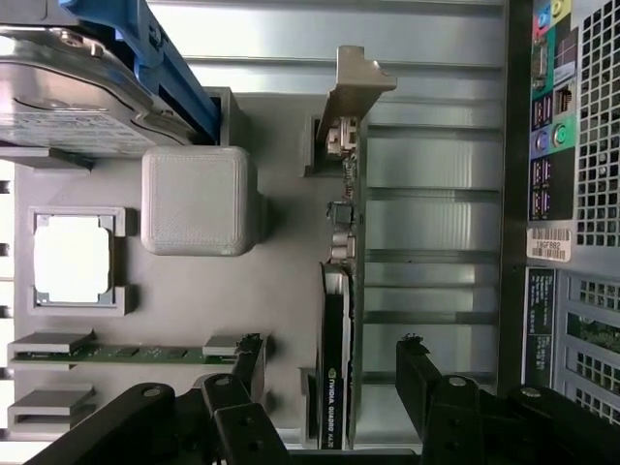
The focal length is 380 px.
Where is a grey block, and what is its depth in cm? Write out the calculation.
Position in the image: (198, 198)
Endpoints: (141, 201), (256, 201)
Apparent span = 256 − 141 = 115 px
Physical span ≈ 2.9 cm
Distance from the camera = focal length × physical span ÷ apparent span = 380 × 2.9 ÷ 115 = 9.6 cm
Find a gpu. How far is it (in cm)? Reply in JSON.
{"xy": [339, 329], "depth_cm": 16.3}
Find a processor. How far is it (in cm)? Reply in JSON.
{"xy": [72, 260], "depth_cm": 22.0}
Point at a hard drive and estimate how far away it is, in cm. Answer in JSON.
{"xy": [69, 92], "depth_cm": 11.7}
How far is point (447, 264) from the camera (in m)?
0.245
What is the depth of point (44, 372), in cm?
23.6
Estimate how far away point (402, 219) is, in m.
0.244
